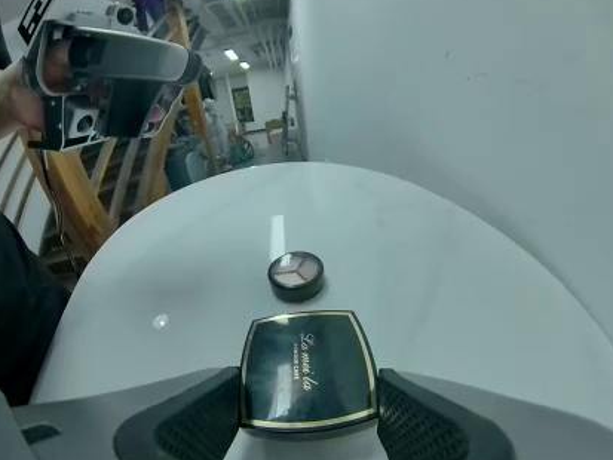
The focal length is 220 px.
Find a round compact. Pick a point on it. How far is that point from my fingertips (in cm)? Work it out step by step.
Where the fingertips would meet: at (286, 366), depth: about 10.7 cm
Round compact: at (296, 275), depth: about 18.8 cm
Ahead = object depth - fingertip depth = 18.8 - 10.7 = 8.1 cm
Right of the fingertips: about 0.4 cm
Down from the fingertips: about -4.1 cm
Distance = sqrt(ahead^2 + right^2 + down^2) = sqrt(8.1^2 + 0.4^2 + (-4.1)^2) = 9.1 cm
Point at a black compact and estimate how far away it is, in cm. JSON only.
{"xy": [309, 374], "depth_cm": 9.2}
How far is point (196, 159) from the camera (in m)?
2.024
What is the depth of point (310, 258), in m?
0.200
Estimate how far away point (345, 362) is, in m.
0.095
